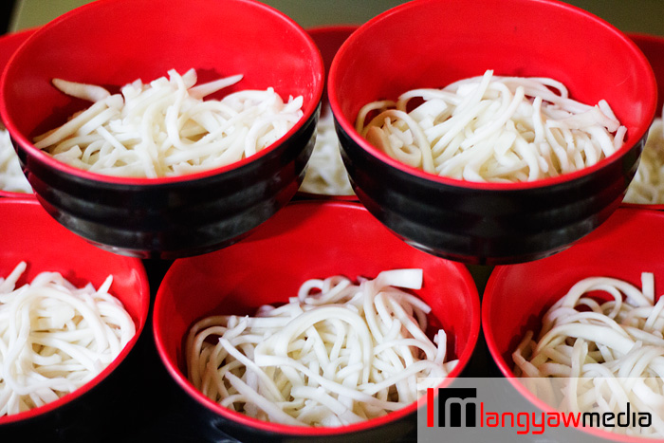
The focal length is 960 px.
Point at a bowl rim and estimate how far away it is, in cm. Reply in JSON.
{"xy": [303, 428], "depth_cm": 39.4}
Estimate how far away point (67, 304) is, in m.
0.484
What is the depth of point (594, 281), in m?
0.492
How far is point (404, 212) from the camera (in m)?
0.405
